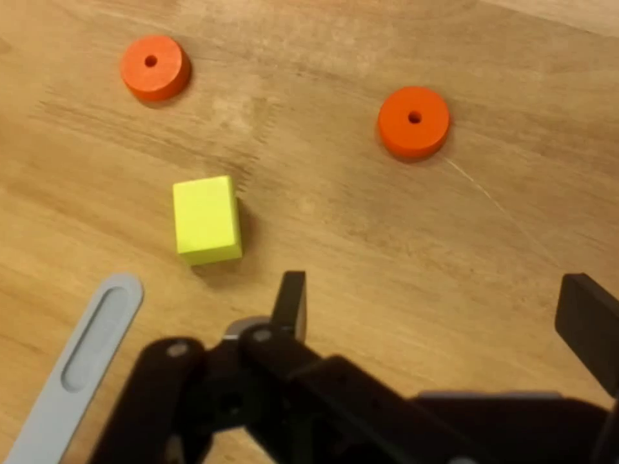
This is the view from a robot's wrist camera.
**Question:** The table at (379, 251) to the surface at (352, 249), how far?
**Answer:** ~1.4cm.

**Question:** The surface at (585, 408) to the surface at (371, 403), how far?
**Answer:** ~4.4cm.

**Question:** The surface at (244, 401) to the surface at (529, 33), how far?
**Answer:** ~24.2cm.

